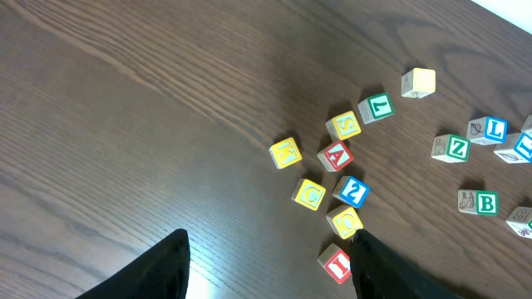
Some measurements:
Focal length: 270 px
Query: If the camera image were flipped horizontally, on which side of the yellow-faced block at (x=285, y=153) would the yellowish block at (x=418, y=86) appear, right or left?
Result: Left.
Query: Would pushing the yellowish cube at (x=309, y=192) to the left, as seen from the camera, move it toward the yellowish block at (x=418, y=86)?
Result: No.
